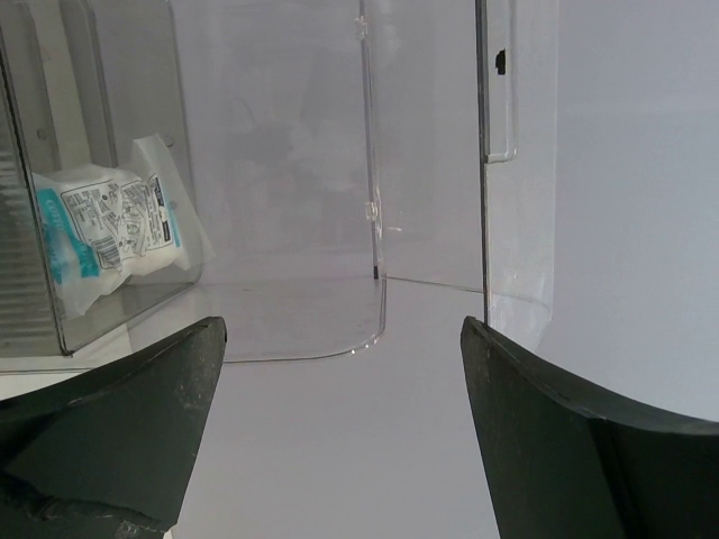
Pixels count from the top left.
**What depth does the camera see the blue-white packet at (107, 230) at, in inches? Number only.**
10.4

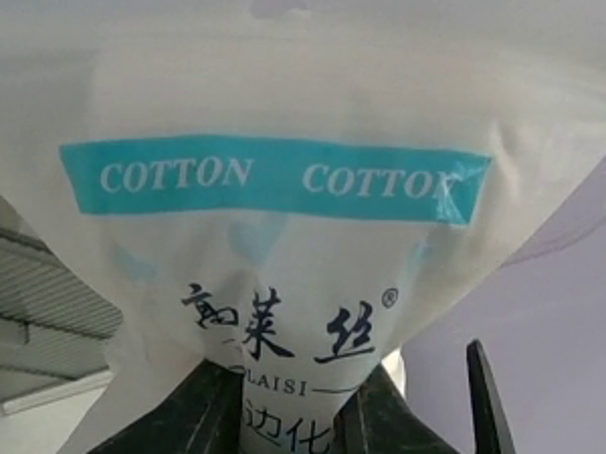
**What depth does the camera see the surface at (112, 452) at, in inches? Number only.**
3.6

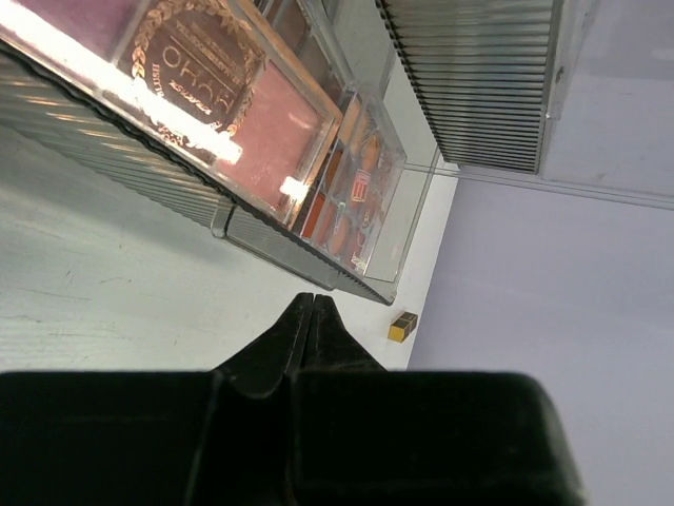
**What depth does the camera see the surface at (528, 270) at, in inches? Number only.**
32.3

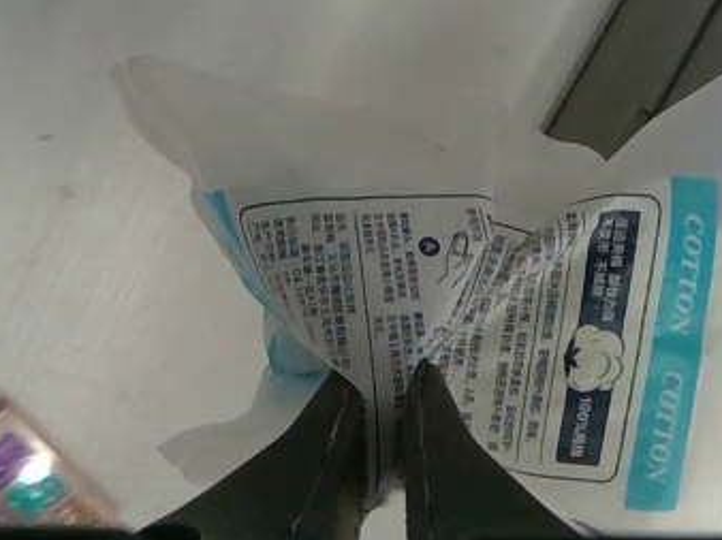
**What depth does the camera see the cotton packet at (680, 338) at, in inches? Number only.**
5.7

